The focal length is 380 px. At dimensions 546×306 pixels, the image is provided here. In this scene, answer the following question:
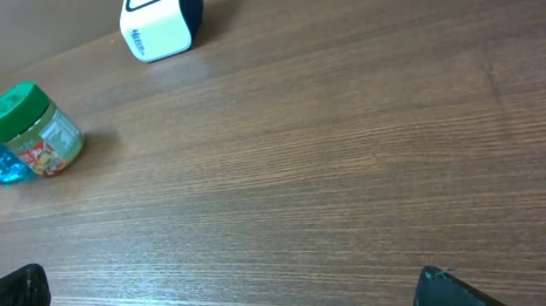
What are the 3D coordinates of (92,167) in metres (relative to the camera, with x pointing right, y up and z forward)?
(-0.184, -0.014, 0.369)

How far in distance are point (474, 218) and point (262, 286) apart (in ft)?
0.390

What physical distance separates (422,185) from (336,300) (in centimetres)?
8.3

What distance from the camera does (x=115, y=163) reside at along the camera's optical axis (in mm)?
359

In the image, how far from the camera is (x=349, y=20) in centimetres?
37.5

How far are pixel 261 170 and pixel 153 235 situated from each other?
0.094 meters

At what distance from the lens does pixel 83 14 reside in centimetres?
62.1

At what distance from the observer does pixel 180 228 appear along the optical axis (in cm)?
27.4

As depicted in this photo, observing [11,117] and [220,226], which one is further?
[11,117]

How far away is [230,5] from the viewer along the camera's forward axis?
1.666ft

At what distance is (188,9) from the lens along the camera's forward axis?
0.452 metres

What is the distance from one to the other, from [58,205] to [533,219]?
1.195ft

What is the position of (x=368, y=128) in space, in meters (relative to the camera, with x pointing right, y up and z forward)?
(0.066, 0.017, 0.275)

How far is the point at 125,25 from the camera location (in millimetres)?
451

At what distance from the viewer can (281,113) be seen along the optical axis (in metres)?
0.320

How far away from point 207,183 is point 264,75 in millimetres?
128

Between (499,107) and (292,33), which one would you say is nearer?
(499,107)

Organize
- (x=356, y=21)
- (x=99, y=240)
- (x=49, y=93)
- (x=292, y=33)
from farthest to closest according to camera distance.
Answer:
1. (x=49, y=93)
2. (x=292, y=33)
3. (x=356, y=21)
4. (x=99, y=240)

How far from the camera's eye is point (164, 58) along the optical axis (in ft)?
1.560

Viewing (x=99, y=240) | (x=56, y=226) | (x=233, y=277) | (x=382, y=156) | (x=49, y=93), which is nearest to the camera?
(x=233, y=277)

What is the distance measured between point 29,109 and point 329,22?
1.003ft

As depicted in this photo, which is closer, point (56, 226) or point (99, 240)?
point (99, 240)

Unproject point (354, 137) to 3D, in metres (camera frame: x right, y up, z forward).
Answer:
(0.056, 0.011, 0.273)
